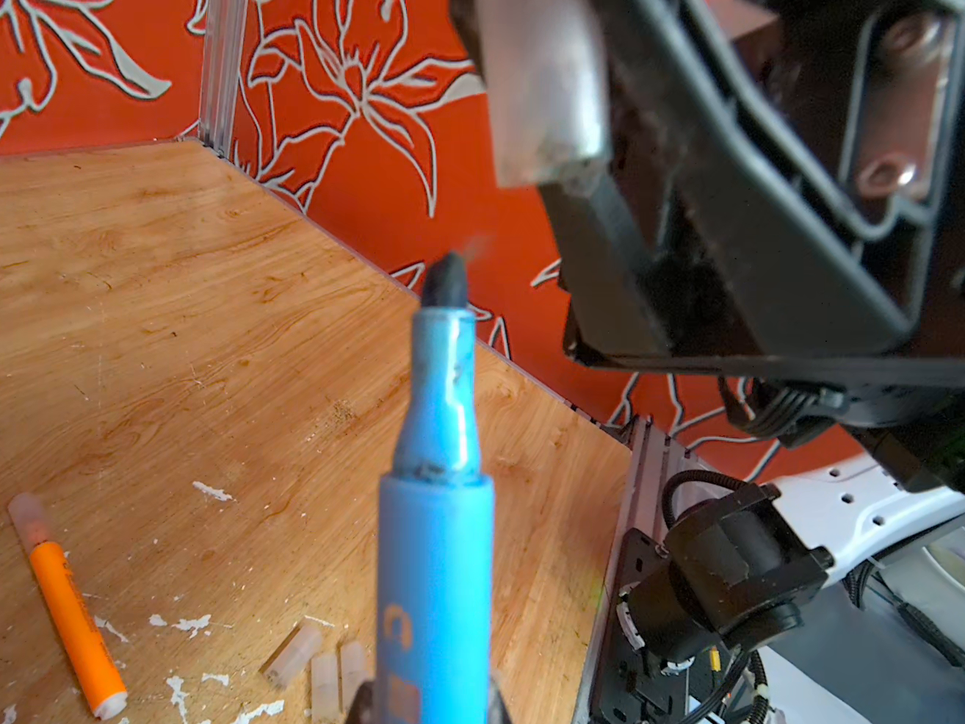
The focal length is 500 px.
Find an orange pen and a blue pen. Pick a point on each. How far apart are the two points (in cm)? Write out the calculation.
Orange pen: pixel (72, 618), depth ~ 26.0 cm
Blue pen: pixel (435, 611), depth ~ 5.9 cm
Difference across the image ~ 19.8 cm
Depth difference = 26.0 - 5.9 = 20.1 cm
Straight-line distance = sqrt(difference across the image**2 + depth difference**2) = sqrt(19.8**2 + 20.1**2) = 28.2 cm
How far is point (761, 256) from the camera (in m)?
0.076
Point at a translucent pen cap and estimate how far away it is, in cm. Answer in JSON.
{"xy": [538, 83], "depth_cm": 6.1}
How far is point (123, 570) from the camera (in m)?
0.299
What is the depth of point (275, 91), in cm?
69.1
